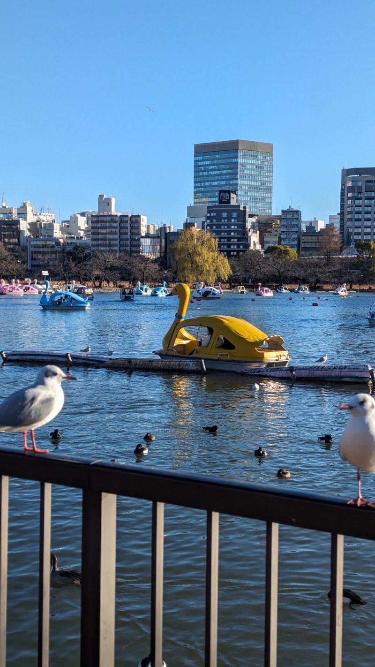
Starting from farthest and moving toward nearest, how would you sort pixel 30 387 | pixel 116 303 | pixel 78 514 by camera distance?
1. pixel 116 303
2. pixel 78 514
3. pixel 30 387

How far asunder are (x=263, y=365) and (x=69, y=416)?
762 cm

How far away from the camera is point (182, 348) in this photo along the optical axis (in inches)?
893

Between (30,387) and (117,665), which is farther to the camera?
(117,665)

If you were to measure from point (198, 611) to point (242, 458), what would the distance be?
495cm

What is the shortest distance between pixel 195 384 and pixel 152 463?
8.73m

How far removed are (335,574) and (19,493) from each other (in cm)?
838

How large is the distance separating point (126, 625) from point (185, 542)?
192cm

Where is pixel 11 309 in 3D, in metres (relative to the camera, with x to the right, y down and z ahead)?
(-16.22, -2.22, 64.75)

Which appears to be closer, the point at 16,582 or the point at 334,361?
the point at 16,582

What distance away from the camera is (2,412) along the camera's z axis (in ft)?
12.0

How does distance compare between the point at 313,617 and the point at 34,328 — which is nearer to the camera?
the point at 313,617

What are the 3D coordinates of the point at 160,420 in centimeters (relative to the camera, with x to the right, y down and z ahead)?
(-59, 185, 1507)

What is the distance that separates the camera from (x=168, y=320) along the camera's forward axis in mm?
52125

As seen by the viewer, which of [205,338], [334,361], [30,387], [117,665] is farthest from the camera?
[334,361]

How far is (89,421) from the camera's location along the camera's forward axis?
14766mm

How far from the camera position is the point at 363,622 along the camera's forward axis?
6414 millimetres

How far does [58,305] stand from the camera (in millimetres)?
63156

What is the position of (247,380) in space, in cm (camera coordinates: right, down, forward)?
(174, 135, 2045)

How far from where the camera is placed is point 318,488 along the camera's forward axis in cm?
982

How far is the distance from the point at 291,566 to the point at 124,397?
10564 millimetres

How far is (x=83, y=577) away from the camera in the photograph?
2631 mm

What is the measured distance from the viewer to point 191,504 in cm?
239
